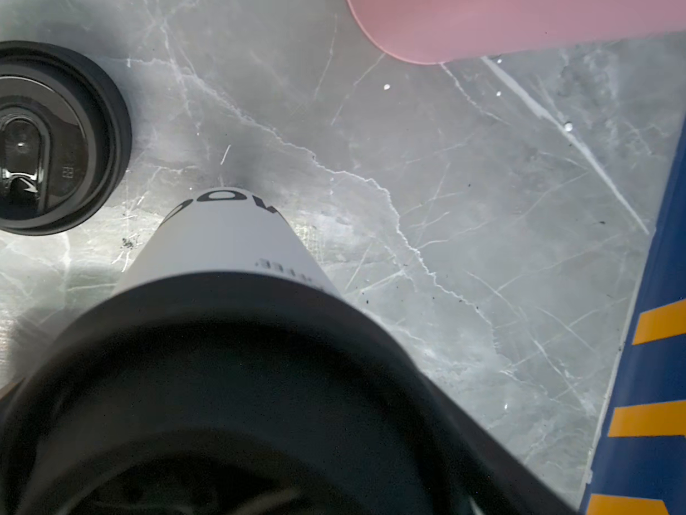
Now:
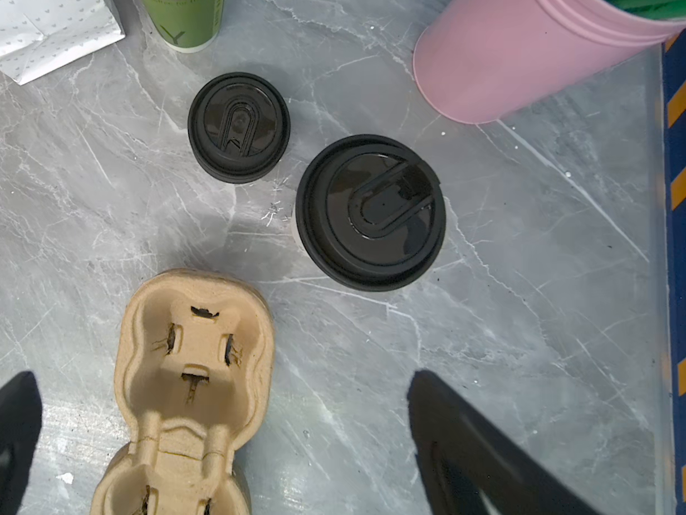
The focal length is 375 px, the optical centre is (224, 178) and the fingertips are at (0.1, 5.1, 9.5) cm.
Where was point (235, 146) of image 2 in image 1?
[24, 190]
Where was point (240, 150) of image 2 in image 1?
[33, 197]
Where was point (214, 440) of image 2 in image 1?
out of view
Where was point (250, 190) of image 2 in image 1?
[88, 226]
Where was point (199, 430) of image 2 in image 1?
out of view
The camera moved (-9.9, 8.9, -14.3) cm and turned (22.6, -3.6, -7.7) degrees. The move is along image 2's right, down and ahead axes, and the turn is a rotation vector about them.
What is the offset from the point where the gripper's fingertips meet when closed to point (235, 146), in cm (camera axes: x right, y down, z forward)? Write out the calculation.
In image 1: (24, 190)
Lens distortion: small
Without the rotation = (24, 190) rotated by (-22.6, 3.6, 7.7) degrees = (29, 317)
Disparity in x = 29 − 235 = -206 px
Pixels from centre = 29 − 224 = -195 px
Depth = (focal length × move right − pixels from centre × move ahead) / disparity = (375 × (-9.9) − (-195) × (-14.3)) / (-206) = (-3712.5 − 2788.5) / (-206) = -6501 / (-206) = 31.6 cm
Right of the camera ≈ 0.9 cm
Down from the camera ≈ -2.5 cm
From the fingertips = (right, down, depth) − fingertips = (0.9, -2.5, 31.6) − (0.1, 5.1, 9.5) = (0.8, -7.6, 22.1) cm
Between the fingers? no
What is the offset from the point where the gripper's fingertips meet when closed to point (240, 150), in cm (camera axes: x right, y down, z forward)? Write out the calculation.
In image 1: (33, 197)
Lens distortion: small
Without the rotation = (33, 197) rotated by (-22.6, 3.6, 7.7) degrees = (35, 326)
Disparity in x = 35 − 240 = -205 px
Pixels from centre = 35 − 224 = -189 px
Depth = (focal length × move right − pixels from centre × move ahead) / disparity = (375 × (-9.9) − (-189) × (-14.3)) / (-205) = (-3712.5 − 2702.7) / (-205) = -6415.2 / (-205) = 31.3 cm
Right of the camera = (x − centre x) × depth / focal length = (240 − 224) × 31.3 / 375 = 1.3 cm
Down from the camera = (y − centre y) × depth / focal length = (150 − 178) × 31.3 / 375 = -2.3 cm
From the fingertips = (right, down, depth) − fingertips = (1.3, -2.3, 31.3) − (0.1, 5.1, 9.5) = (1.2, -7.4, 21.8) cm
Between the fingers? no
